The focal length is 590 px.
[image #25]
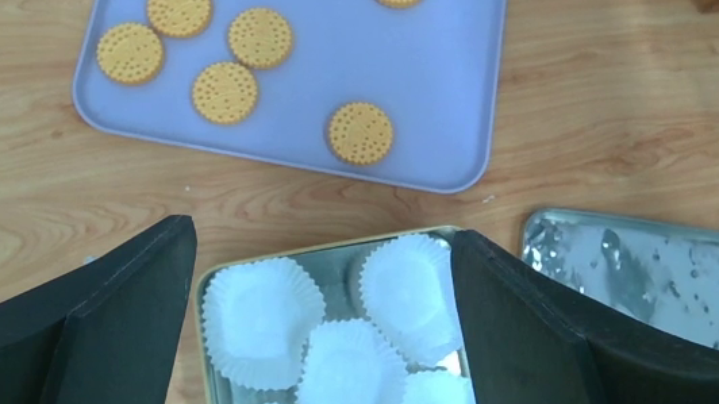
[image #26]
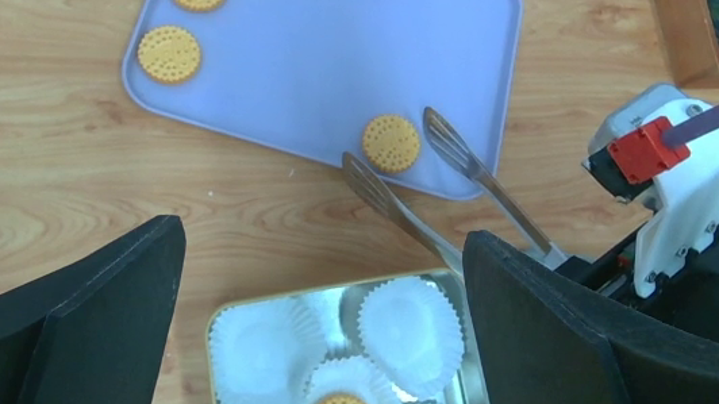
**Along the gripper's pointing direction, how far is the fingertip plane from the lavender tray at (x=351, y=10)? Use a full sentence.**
Along where the gripper points, the separation between its tips and the lavender tray at (x=351, y=10) is 341mm.

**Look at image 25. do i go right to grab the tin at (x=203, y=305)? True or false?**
false

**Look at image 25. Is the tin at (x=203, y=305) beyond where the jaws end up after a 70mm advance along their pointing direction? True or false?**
true

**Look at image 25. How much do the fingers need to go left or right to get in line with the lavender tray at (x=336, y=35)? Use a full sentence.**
The sideways correction needed to align the end effector with the lavender tray at (x=336, y=35) is 5mm to the right.

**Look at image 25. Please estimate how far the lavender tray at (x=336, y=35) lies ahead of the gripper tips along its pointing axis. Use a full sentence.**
Along the tool axis, the lavender tray at (x=336, y=35) sits beyond the tool tip by 283mm.

